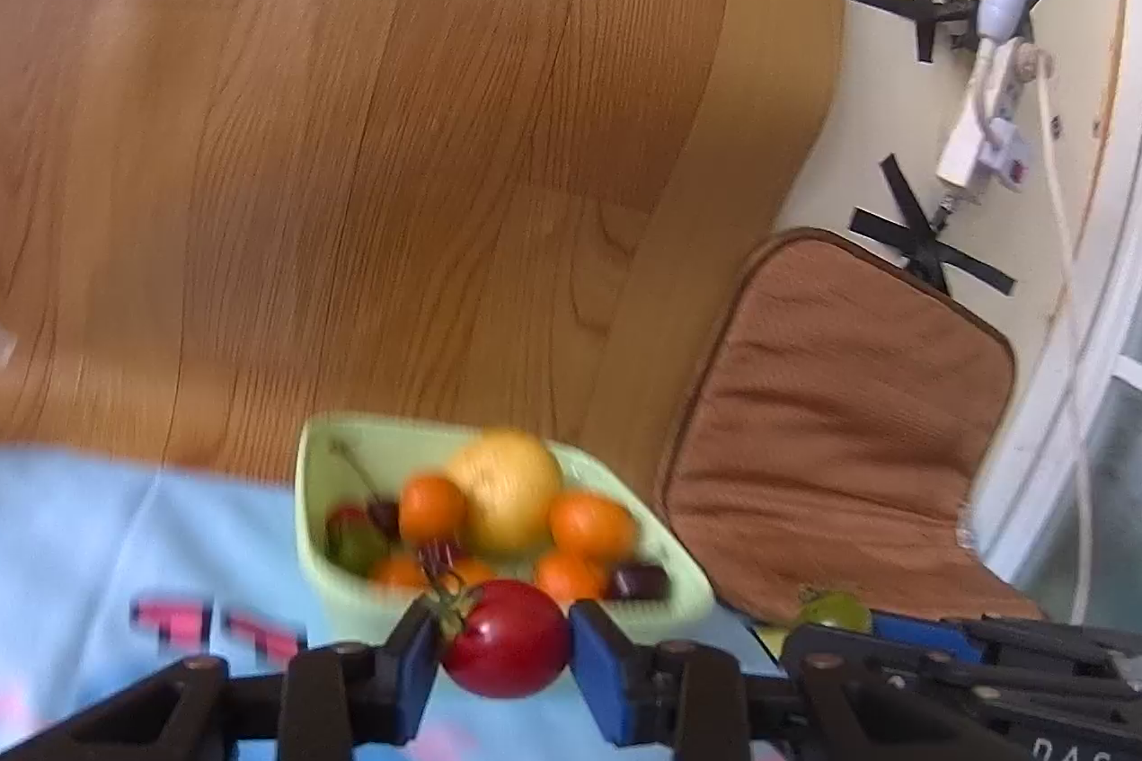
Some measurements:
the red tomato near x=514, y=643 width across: 2.4 centimeters
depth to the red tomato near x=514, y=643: 13.7 centimeters
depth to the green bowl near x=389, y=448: 36.4 centimeters
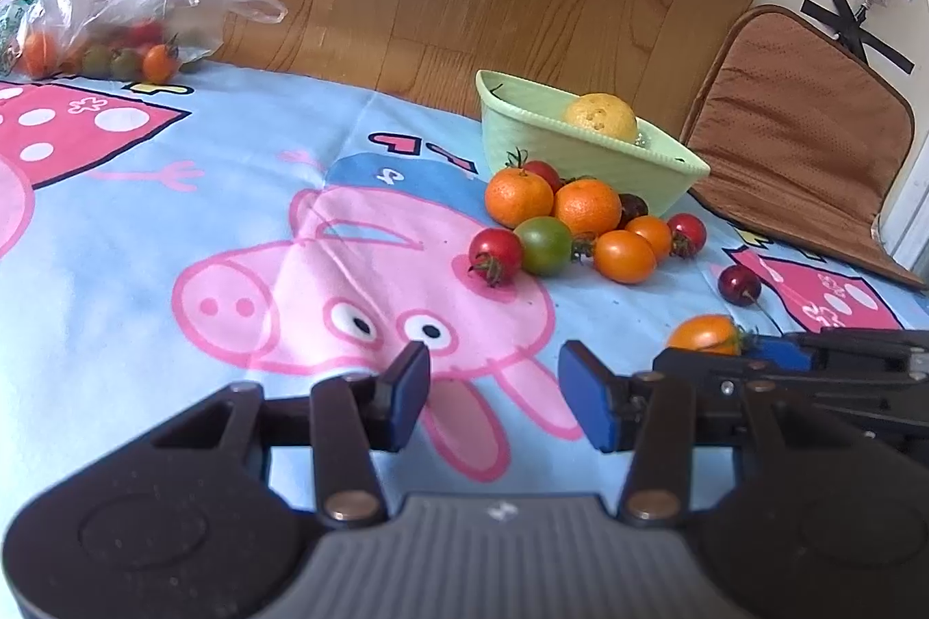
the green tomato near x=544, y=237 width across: 2.4 centimeters
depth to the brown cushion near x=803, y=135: 53.6 centimeters
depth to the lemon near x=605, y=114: 41.8 centimeters
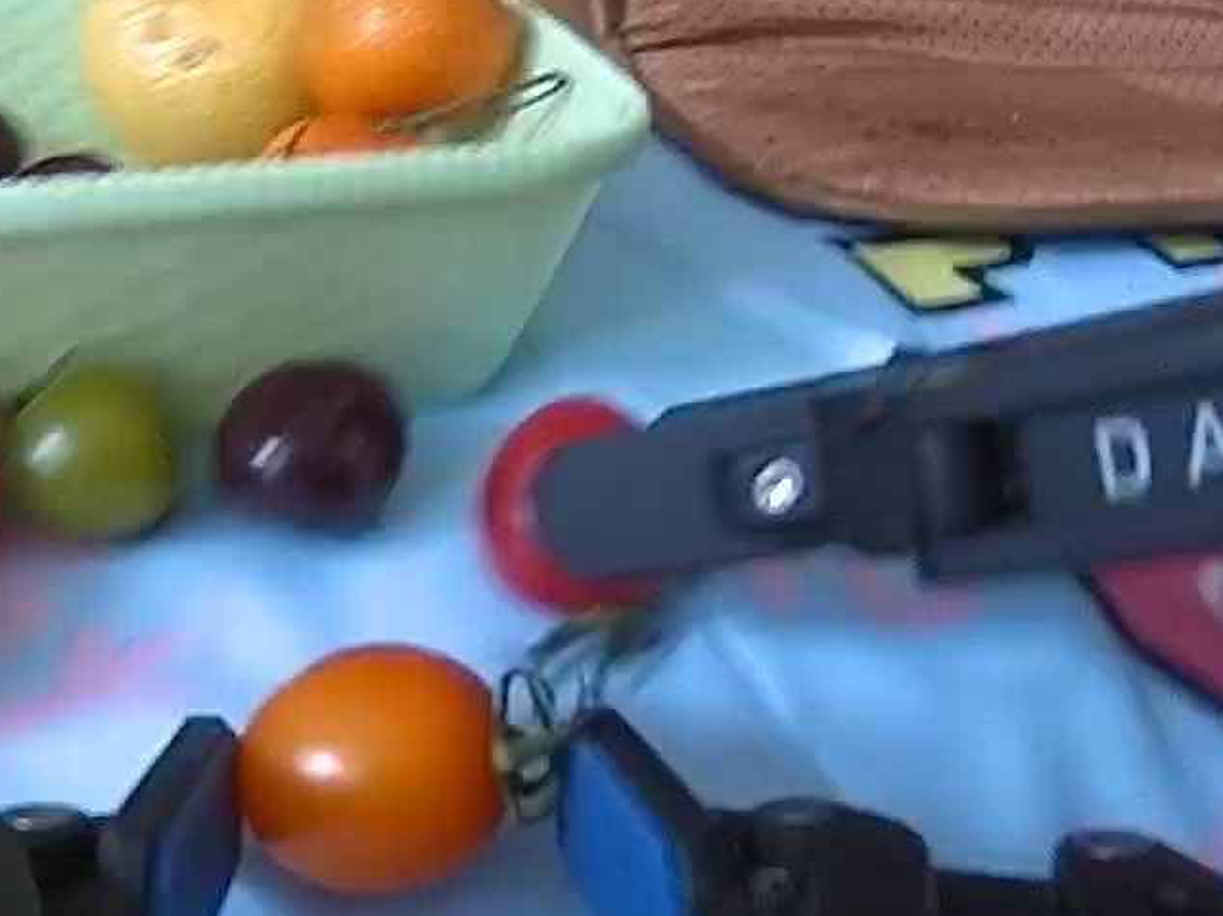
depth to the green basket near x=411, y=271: 22.1 centimeters
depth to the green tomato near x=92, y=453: 20.4 centimeters
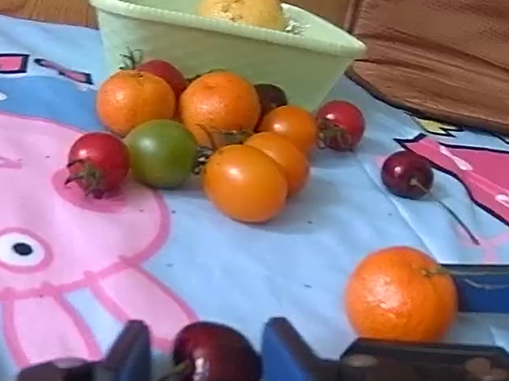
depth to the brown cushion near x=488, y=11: 55.6 centimeters
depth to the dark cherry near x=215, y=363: 15.1 centimeters
